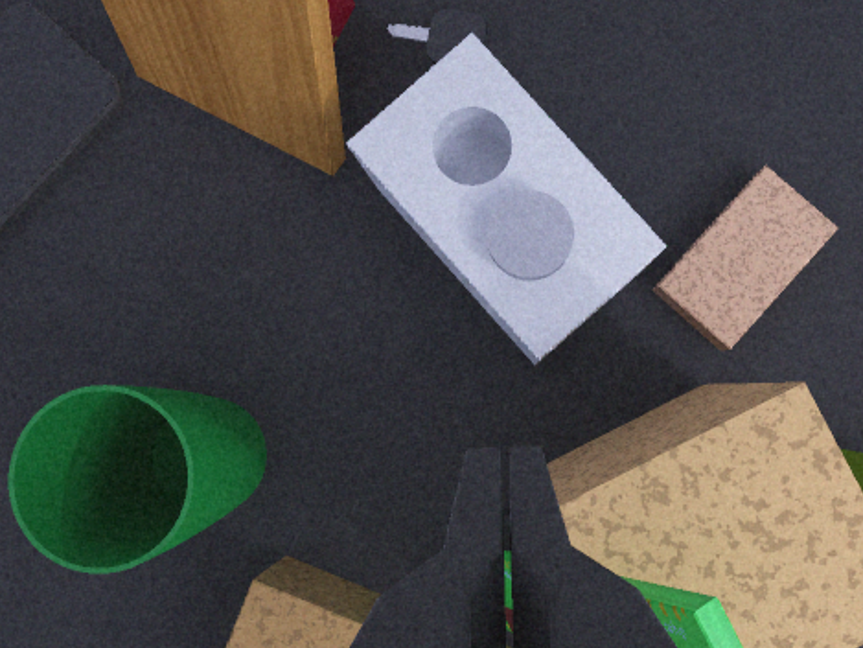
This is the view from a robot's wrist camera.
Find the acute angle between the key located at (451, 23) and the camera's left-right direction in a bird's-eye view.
11°
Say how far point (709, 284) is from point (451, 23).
18.0 cm
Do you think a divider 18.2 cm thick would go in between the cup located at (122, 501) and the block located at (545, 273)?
No
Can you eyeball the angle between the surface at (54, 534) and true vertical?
1°
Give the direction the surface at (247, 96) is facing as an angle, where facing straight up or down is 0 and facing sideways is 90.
70°
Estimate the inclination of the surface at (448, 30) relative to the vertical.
90°
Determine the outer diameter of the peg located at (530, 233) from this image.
3.4 cm
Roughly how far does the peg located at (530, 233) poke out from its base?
0.9 cm
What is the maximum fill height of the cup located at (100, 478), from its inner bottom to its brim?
8.9 cm
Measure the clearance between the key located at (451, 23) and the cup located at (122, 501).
19.4 cm
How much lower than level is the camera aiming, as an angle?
81°
